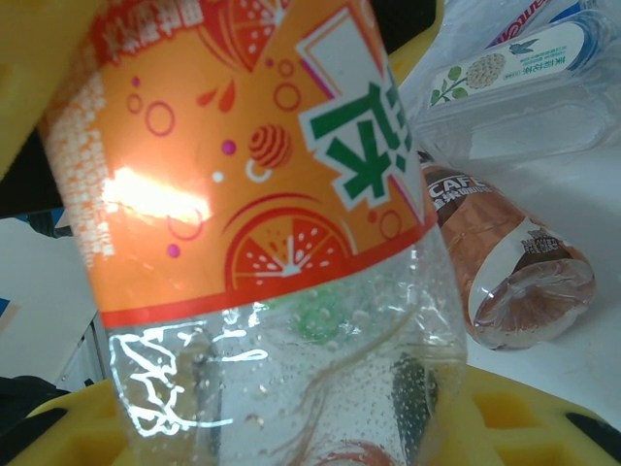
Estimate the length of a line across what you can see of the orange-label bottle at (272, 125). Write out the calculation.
Real span ~ 5.2 cm
Edge pixels: (60, 187), (397, 89)
Apparent span = sqrt((397 - 60)**2 + (187 - 89)**2) = 351 px
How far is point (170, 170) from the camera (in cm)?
4.9
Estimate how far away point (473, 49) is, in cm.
26.1
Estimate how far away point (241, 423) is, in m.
0.05
